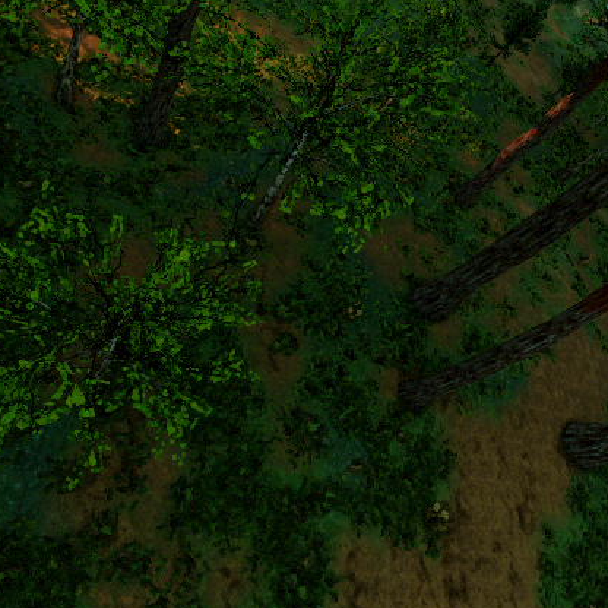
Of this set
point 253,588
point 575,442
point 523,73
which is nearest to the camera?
point 253,588

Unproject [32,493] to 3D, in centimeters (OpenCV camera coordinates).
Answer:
(-503, 352, 920)

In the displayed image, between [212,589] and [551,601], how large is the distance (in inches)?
380

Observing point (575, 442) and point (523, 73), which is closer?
point (575, 442)

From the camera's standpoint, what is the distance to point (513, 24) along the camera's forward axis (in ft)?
69.4

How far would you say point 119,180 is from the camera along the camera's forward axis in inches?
532

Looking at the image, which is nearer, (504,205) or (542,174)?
(504,205)

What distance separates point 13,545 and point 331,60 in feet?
37.5

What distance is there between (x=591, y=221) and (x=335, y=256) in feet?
51.3

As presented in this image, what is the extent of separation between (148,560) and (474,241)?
46.8 feet

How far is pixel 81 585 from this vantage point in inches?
348

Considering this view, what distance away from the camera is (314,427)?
1175 centimetres

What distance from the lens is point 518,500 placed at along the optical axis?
13.7 meters

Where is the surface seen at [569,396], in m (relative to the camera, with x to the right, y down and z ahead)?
(9.51, 3.30, 16.26)

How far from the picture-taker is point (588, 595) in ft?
44.4

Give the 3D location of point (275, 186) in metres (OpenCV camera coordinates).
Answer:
(-0.76, -3.32, 13.11)

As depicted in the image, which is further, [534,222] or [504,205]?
[504,205]

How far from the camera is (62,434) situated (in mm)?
9809

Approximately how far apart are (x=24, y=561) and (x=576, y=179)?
27816 mm

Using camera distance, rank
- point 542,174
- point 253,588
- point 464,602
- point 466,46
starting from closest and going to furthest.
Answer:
point 253,588, point 464,602, point 542,174, point 466,46

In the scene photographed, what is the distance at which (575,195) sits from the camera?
10.3m

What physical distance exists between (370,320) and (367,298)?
0.77 metres

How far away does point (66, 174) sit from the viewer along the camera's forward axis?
41.5 feet
